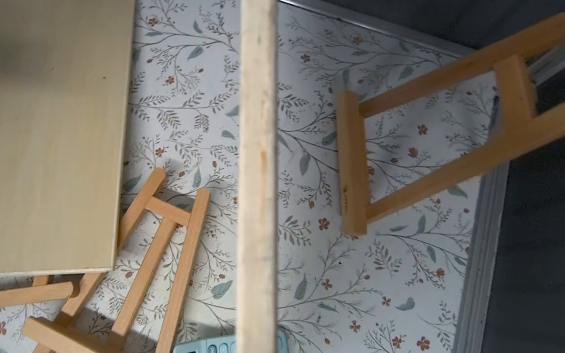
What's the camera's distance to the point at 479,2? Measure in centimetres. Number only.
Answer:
51.7
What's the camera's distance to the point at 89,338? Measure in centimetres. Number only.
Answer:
37.2
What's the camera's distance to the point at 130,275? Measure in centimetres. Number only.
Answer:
41.7
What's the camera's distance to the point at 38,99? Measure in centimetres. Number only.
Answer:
42.9
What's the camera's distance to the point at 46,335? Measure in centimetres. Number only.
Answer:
34.6
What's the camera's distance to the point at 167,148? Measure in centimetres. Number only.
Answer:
47.1
